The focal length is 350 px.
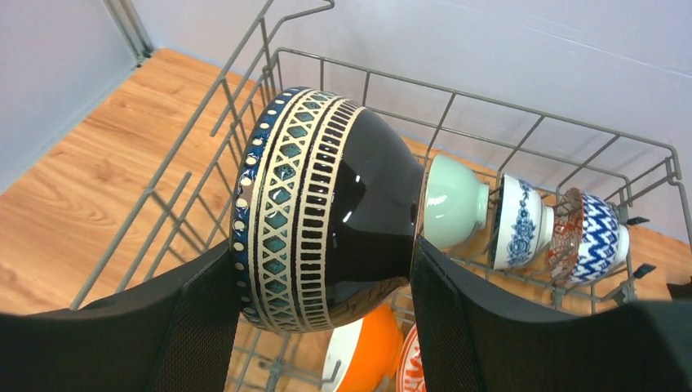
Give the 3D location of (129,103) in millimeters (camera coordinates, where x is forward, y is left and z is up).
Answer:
(604, 370, 157)

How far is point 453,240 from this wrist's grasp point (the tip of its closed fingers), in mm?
274

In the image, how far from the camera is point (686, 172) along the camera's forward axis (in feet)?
1.444

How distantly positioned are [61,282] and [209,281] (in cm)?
49.0

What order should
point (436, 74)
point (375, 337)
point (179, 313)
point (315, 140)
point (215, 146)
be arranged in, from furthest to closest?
point (215, 146), point (436, 74), point (375, 337), point (315, 140), point (179, 313)

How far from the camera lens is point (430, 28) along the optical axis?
43.0 centimetres

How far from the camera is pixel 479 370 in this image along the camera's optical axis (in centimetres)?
6.8

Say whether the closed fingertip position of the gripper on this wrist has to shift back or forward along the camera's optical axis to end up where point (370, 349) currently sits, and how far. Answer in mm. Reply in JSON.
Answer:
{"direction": "forward", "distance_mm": 165}

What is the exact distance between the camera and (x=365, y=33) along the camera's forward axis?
1.555ft

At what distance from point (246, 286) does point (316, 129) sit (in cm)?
5.7

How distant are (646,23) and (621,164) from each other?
0.201m

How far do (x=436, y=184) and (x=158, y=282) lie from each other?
34.3 centimetres

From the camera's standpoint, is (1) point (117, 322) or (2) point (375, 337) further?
(2) point (375, 337)

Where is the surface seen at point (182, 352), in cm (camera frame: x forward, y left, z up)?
(8.3, 3.8, -3.8)

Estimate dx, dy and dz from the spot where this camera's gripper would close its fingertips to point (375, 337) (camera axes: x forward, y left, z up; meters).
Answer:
(0.170, -0.036, -0.111)

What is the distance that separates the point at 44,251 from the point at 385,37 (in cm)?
54.2

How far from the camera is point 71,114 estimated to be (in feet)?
1.998

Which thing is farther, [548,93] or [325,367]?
[548,93]

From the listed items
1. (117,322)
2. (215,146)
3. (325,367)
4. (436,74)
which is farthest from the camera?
(215,146)

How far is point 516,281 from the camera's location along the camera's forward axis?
1.527 feet

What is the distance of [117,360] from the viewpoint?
6.0cm

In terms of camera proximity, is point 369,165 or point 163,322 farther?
point 369,165

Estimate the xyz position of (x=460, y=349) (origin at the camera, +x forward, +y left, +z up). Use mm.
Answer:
(78, -26, -35)

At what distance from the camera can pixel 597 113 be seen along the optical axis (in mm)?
427

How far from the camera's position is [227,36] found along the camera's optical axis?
0.587 meters

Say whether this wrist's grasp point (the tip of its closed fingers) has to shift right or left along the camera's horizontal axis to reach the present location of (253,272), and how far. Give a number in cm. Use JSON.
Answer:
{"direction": "left", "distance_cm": 2.3}

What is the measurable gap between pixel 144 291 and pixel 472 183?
38.3 cm
